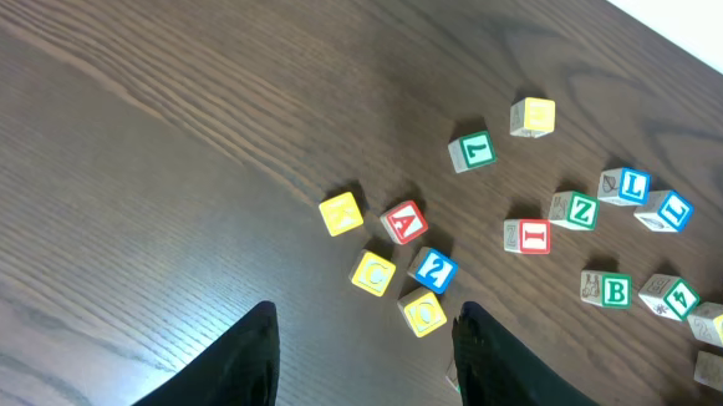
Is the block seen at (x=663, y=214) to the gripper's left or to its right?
Easy: right.
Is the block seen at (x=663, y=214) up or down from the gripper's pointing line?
The gripper should go down.
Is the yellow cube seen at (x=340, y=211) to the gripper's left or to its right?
Easy: left.
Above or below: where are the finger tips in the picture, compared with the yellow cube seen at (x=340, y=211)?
In the picture, the finger tips are below the yellow cube seen at (x=340, y=211).
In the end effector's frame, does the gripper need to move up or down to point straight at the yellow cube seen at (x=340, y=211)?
The gripper should go down.
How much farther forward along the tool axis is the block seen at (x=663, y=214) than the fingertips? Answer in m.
Approximately 0.263 m.
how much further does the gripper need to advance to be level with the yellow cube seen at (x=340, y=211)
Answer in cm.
Roughly 23.1 cm ahead of the tips.
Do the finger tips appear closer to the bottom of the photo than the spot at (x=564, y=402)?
No.
